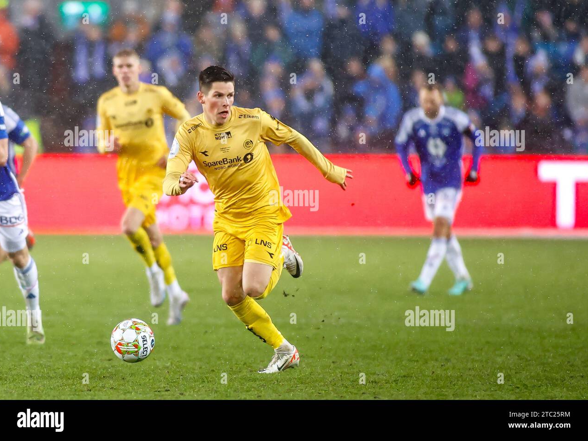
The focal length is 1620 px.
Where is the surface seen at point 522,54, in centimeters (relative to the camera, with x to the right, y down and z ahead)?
(260, -189, 1844)

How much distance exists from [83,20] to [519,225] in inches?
214

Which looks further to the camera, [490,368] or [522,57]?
[522,57]

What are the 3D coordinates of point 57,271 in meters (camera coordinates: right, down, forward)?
(-2.43, 0.53, 16.64)

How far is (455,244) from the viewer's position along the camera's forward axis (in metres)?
15.7

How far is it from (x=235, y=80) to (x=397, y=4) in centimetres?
241

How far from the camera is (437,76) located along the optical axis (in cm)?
1788

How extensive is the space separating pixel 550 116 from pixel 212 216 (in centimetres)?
402

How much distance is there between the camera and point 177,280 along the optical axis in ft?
53.5

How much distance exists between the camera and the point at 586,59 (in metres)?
17.4

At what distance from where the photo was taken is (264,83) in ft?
60.1

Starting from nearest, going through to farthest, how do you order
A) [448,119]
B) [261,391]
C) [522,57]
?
[261,391], [448,119], [522,57]

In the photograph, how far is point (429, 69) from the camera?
1781cm

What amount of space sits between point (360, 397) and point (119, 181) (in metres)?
5.95

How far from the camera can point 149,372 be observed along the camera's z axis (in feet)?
33.9

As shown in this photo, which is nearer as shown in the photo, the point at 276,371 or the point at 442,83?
the point at 276,371

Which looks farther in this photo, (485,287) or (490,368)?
(485,287)

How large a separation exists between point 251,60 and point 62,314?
543 centimetres

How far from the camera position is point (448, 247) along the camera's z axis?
15727 millimetres

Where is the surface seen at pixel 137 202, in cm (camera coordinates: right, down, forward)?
(-135, -16, 1399)

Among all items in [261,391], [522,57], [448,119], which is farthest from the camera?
[522,57]

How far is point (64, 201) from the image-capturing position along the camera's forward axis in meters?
18.0

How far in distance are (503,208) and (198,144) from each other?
9193 millimetres
